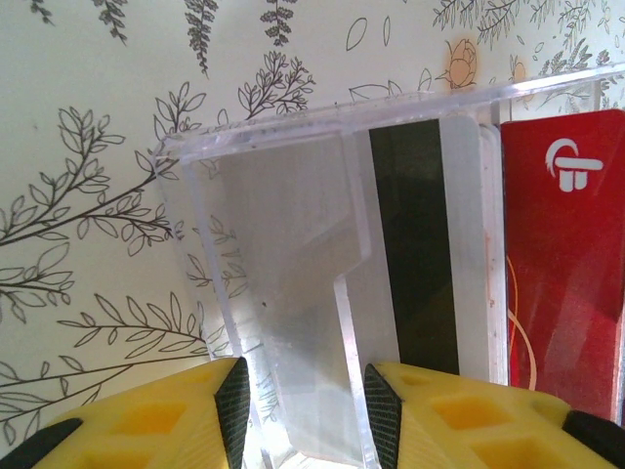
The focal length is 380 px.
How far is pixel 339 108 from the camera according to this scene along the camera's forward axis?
0.374 feet

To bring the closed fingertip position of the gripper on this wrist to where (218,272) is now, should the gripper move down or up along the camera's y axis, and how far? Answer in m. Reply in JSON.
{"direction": "up", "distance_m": 0.025}

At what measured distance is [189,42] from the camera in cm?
8.6

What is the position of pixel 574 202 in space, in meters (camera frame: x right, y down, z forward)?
(0.053, -0.007, 0.077)

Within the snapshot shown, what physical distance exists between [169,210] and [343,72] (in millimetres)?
65

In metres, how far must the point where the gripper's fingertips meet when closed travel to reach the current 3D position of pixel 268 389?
0.027

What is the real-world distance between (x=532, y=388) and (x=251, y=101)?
0.335ft

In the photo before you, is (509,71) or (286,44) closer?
(286,44)

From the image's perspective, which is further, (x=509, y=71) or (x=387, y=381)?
(x=509, y=71)

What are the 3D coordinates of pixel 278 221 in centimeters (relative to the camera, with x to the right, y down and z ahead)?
(-0.8, -0.3, 8.4)

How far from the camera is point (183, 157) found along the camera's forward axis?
0.291 feet

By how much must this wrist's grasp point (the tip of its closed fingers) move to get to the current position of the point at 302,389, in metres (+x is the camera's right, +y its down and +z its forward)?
(-0.006, 0.008, 0.010)

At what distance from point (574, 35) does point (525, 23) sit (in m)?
0.053

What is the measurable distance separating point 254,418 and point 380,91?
10.8 centimetres

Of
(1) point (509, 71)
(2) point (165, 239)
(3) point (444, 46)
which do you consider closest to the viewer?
(2) point (165, 239)

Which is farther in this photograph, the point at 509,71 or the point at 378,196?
the point at 509,71

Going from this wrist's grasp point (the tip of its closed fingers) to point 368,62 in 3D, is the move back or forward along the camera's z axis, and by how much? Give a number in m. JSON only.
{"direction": "forward", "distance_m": 0.025}

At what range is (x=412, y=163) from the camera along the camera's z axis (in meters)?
0.070

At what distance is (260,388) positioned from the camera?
0.111 meters

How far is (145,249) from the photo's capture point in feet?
0.285

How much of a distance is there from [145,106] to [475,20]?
0.132 m

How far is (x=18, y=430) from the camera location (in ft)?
0.252

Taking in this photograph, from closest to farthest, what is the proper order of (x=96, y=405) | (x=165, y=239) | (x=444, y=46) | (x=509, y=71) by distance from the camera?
(x=96, y=405), (x=165, y=239), (x=444, y=46), (x=509, y=71)

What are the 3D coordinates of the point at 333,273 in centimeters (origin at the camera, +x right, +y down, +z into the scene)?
(0.4, 0.8, 8.2)

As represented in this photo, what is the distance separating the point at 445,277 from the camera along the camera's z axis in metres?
0.076

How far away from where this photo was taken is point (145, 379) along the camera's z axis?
3.57 inches

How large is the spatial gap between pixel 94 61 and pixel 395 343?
0.087 metres
